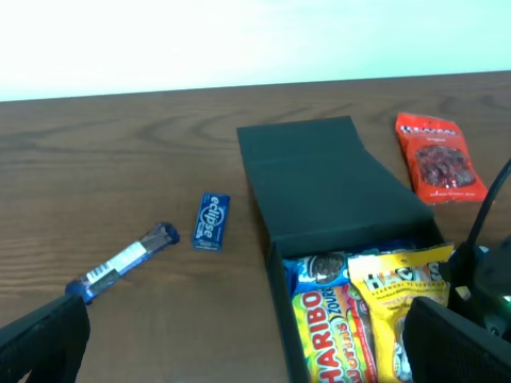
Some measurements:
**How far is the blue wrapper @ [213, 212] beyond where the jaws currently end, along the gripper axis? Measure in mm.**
approximately 336 millimetres

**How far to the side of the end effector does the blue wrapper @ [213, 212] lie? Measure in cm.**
left by 4.1 centimetres

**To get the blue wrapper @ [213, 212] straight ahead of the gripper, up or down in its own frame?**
down

